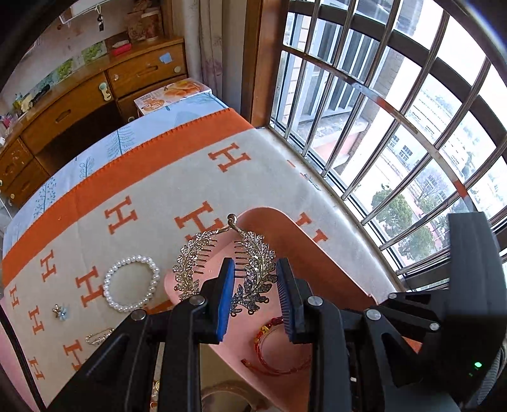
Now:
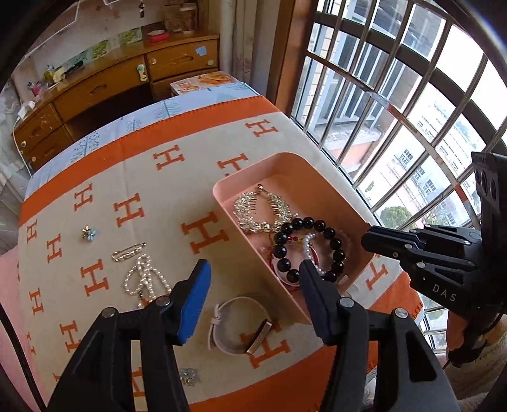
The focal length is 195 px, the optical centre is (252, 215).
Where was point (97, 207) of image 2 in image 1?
[62, 280]
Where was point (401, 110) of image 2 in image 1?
[398, 106]
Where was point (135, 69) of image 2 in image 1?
[97, 89]
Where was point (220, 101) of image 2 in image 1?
[179, 124]
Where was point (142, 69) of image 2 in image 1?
[104, 88]
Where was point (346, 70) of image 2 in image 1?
[327, 61]
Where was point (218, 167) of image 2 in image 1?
[176, 226]
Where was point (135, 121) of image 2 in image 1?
[88, 162]
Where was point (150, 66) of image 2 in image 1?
[112, 83]
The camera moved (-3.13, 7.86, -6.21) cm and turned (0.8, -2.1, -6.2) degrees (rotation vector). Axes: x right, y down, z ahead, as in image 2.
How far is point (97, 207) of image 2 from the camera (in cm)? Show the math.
Same point in image 1: (62, 280)
Lens distortion: too large to triangulate
Depth ≈ 23.5 cm
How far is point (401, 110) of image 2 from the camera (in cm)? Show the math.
Same point in image 1: (398, 106)
Lens distortion: too large to triangulate
Depth ≈ 36.6 cm
